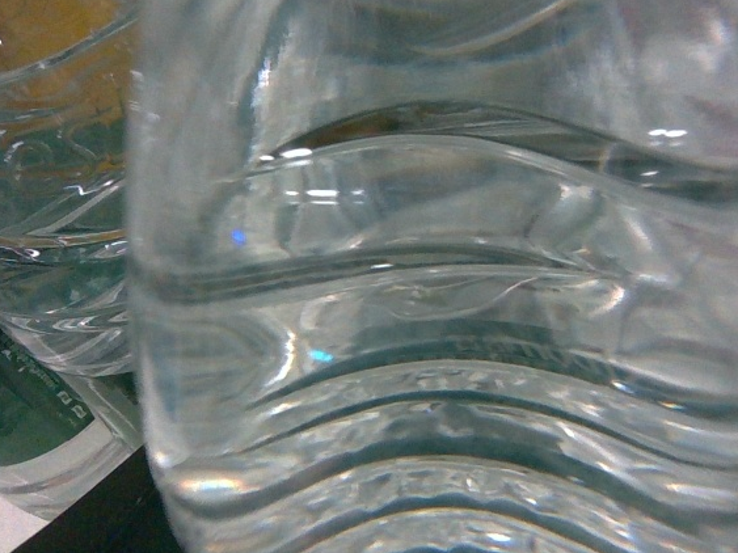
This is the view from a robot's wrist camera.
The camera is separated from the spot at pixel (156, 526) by 76 millimetres.
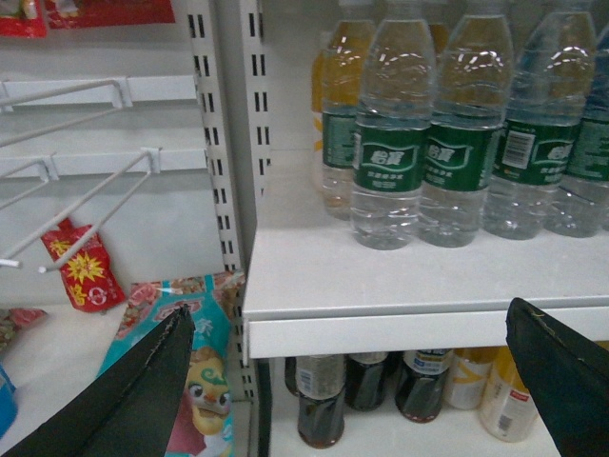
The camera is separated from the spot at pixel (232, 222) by 648 millimetres.
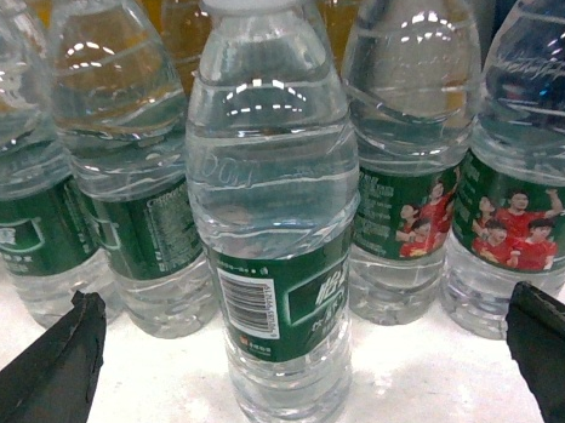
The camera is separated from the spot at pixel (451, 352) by 284 millimetres.
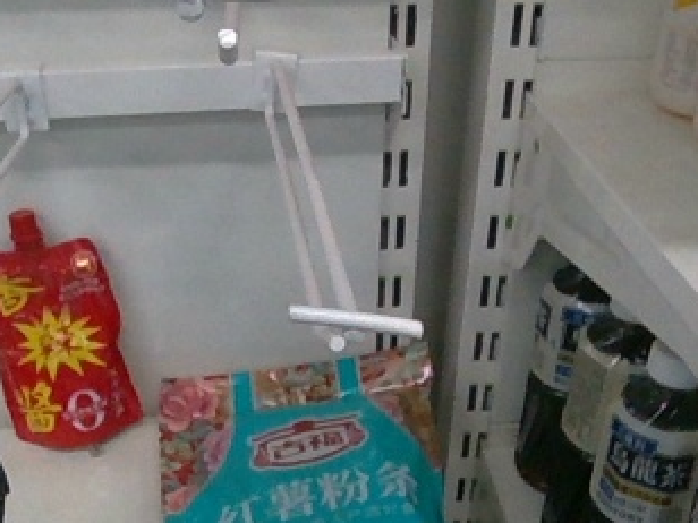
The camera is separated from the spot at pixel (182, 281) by 626 millimetres.
